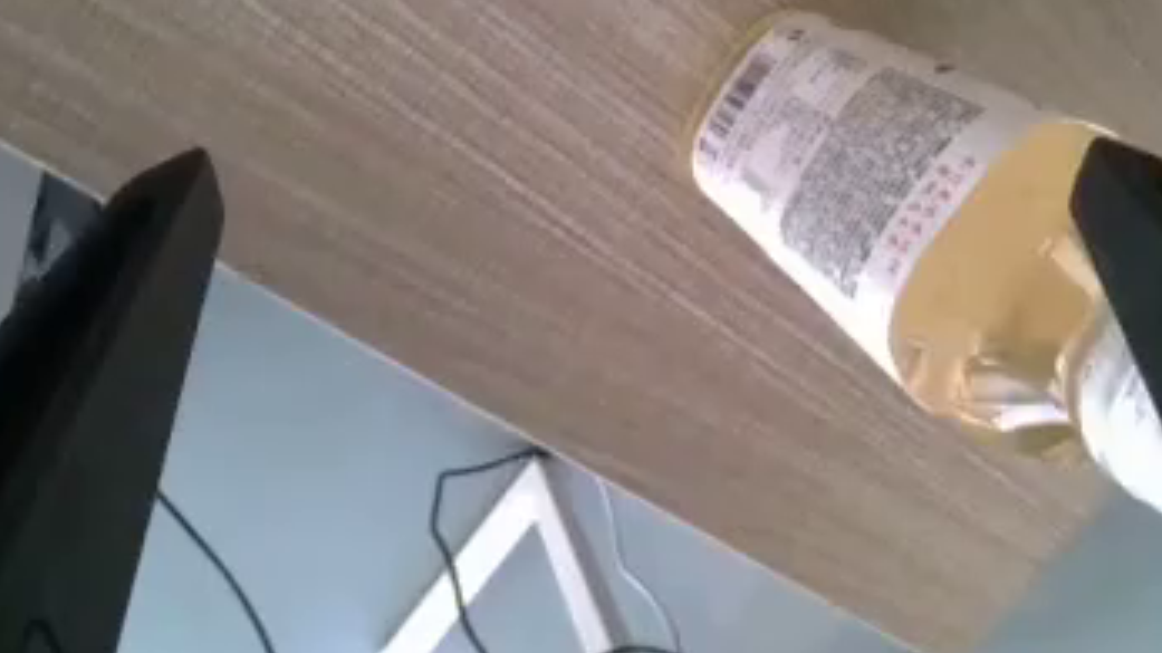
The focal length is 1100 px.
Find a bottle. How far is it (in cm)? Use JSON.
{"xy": [882, 165], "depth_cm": 23.0}
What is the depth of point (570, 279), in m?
0.333
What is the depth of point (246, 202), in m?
0.299
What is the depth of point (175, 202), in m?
0.113
